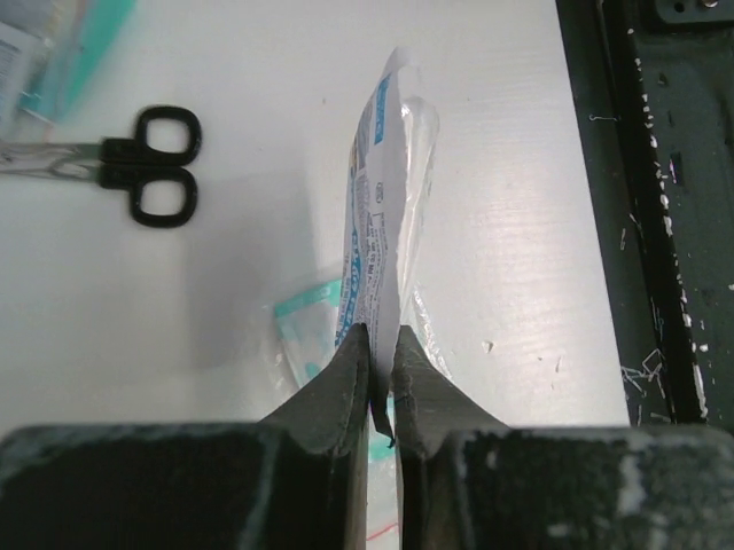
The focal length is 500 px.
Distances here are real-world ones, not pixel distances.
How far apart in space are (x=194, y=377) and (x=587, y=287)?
20.6 centimetres

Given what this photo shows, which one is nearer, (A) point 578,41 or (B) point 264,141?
(B) point 264,141

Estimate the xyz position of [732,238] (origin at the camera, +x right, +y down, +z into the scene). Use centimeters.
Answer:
(20.3, -2.0, 26.4)

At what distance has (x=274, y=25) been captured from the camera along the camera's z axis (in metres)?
0.27

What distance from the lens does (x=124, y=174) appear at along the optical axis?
9.71 inches

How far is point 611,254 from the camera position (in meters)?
0.27

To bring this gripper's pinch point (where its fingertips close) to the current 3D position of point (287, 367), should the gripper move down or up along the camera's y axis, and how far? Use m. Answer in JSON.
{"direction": "down", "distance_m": 0.026}

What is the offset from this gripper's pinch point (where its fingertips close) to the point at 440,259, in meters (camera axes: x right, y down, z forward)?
(0.034, -0.026, 0.106)

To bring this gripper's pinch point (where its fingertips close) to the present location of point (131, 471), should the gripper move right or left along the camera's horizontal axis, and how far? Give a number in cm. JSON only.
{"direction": "left", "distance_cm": 2.0}

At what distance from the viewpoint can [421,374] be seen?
10.2 centimetres

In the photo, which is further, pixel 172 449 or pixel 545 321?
pixel 545 321

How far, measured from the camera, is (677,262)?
0.857 feet

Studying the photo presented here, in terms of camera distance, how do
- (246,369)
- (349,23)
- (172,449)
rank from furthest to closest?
(349,23)
(246,369)
(172,449)

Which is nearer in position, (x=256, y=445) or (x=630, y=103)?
(x=256, y=445)

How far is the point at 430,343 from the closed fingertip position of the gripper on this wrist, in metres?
0.10

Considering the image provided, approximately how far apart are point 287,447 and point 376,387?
75 mm

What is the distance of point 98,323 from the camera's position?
9.48 inches

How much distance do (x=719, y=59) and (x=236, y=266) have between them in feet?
0.97

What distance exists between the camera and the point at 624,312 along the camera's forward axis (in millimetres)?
263

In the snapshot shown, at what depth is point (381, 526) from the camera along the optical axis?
0.774 feet

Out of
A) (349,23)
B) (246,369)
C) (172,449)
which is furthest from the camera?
(349,23)

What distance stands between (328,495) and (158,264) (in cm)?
22.0

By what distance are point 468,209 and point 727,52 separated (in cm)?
18.3

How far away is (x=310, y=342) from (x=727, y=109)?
10.57 inches

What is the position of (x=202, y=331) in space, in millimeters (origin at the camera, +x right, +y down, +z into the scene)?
(-79, 28, 243)

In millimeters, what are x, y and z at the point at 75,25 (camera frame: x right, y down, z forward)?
(-144, -123, 249)

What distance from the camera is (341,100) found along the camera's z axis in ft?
0.86
